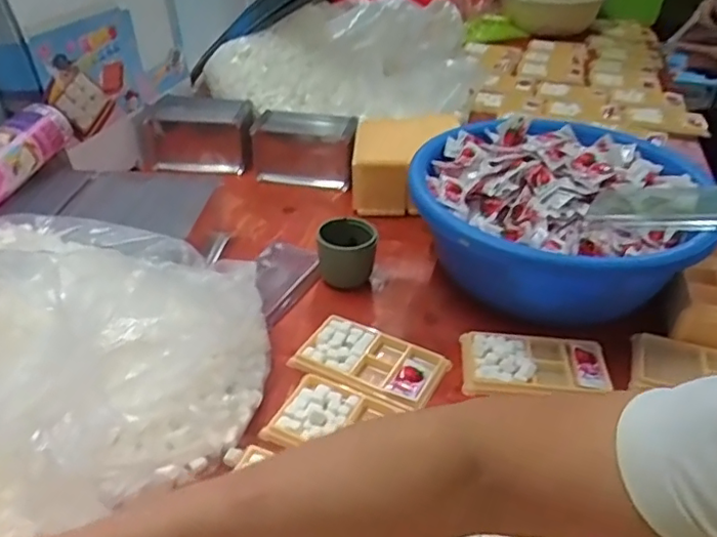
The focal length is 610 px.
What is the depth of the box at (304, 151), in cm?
88.9
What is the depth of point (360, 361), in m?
0.579
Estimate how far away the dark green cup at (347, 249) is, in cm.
69.2
